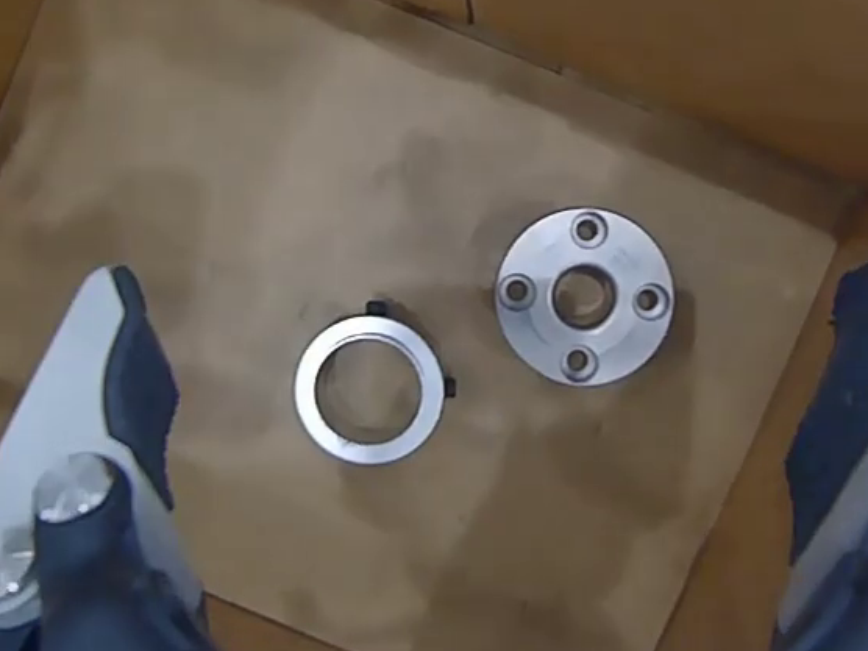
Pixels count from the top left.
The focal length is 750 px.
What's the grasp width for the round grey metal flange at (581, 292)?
5.7 cm.
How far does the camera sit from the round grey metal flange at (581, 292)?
24.3 cm.
